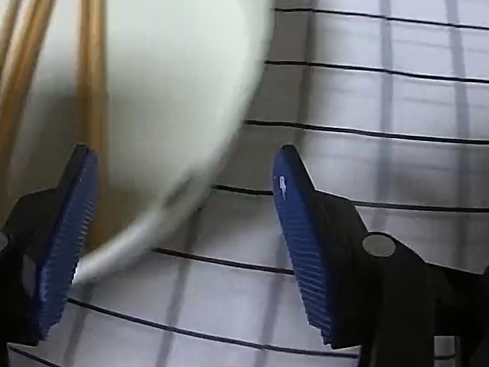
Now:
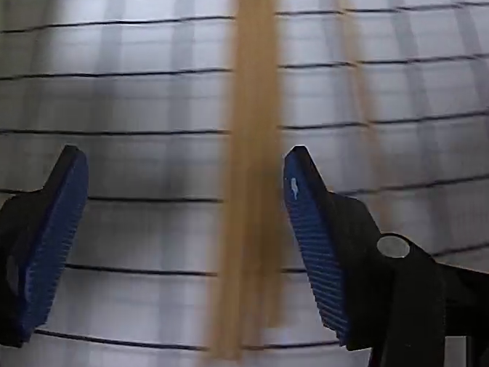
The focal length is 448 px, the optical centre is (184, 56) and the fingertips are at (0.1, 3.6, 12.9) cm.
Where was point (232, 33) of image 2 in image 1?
out of view
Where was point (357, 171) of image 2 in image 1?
out of view
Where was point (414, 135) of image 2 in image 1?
out of view
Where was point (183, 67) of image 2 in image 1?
[461, 136]
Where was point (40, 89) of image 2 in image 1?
[307, 142]
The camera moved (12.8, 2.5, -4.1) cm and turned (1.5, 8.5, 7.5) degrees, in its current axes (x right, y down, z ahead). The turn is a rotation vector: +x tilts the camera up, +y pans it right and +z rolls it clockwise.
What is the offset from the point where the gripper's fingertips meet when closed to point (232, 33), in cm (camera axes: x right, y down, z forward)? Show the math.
In image 1: out of view, so can't triangulate
Depth by eye ≈ 28.0 cm
Right of the camera = (x − centre x) × depth / focal length = (232 − 184) × 28.0 / 448 = 3.0 cm
Down from the camera = (y − centre y) × depth / focal length = (33 − 56) × 28.0 / 448 = -1.4 cm
From the fingertips = (right, down, depth) − fingertips = (3.0, -1.4, 28.0) − (0.1, 3.6, 12.9) = (2.9, -5.0, 15.1) cm
Between the fingers? no
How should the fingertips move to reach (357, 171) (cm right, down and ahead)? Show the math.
In image 1: out of view, so can't triangulate
Depth by eye ≈ 22.3 cm
Right of the camera ≈ 9.3 cm
Down from the camera ≈ 6.2 cm
From the fingertips = (right, down, depth) − fingertips = (9.3, 6.2, 22.3) − (0.1, 3.6, 12.9) = (9.2, 2.6, 9.4) cm
Between the fingers? no
